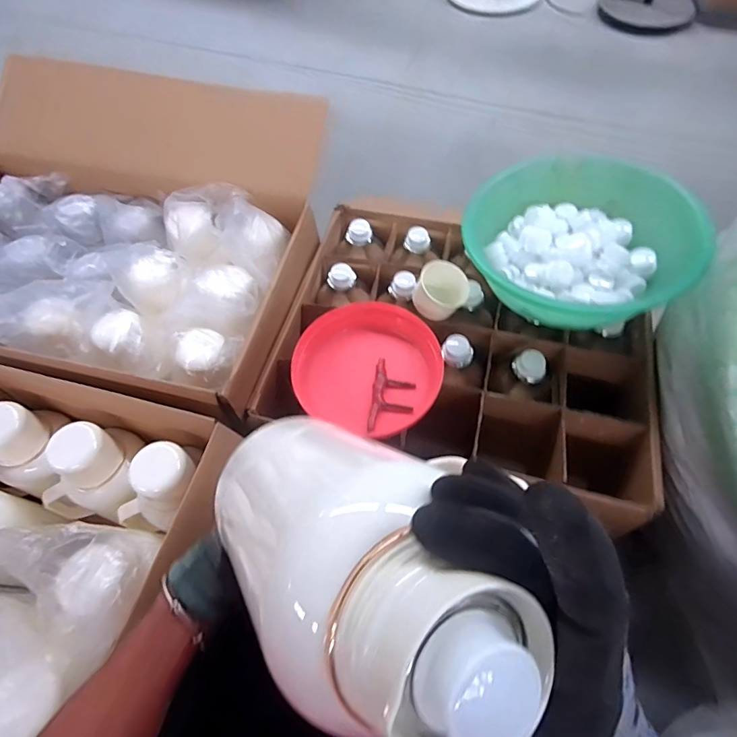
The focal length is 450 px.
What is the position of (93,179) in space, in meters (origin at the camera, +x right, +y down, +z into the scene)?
(-0.657, -0.452, 1.083)

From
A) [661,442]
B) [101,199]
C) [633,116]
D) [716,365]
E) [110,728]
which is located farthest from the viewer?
[633,116]

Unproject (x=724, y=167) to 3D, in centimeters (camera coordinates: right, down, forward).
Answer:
(107.9, -60.9, 137.1)

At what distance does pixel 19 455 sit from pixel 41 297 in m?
0.251

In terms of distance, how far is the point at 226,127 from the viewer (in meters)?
1.170

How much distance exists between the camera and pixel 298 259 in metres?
0.826

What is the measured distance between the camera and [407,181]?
5.197 feet

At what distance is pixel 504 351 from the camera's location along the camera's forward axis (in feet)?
2.500

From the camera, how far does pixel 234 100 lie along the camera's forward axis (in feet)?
3.728

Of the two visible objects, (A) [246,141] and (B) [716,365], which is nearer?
(B) [716,365]

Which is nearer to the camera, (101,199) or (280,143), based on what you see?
(101,199)

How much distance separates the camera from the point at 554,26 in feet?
6.225

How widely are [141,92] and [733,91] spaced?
1.963m

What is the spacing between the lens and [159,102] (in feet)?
3.522

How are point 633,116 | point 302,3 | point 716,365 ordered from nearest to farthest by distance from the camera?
point 716,365, point 633,116, point 302,3

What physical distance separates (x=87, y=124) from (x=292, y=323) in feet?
2.350

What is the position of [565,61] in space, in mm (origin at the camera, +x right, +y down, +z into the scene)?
(799, -1244, 1835)

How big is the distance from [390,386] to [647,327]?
1.449 feet

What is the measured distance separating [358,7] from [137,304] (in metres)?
1.978

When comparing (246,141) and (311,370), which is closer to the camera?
(311,370)

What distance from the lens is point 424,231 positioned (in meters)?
0.868

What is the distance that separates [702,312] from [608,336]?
0.203m

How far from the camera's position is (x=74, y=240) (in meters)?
0.884
